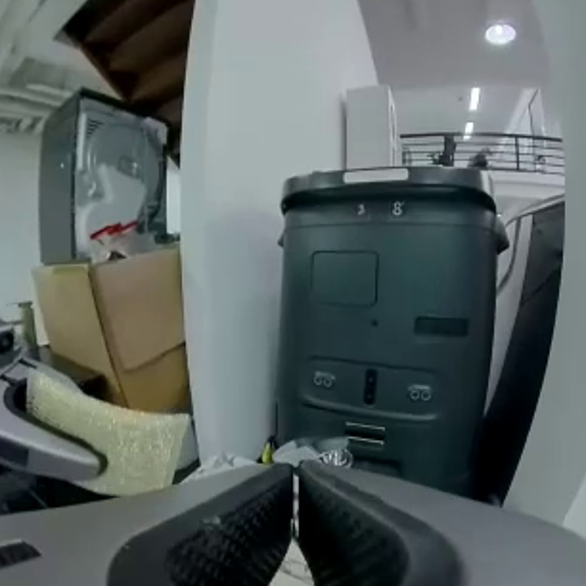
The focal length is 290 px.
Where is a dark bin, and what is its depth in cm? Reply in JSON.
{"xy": [389, 334], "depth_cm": 65.0}
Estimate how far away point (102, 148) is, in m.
1.215
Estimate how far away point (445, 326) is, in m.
0.606
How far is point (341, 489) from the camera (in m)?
0.083
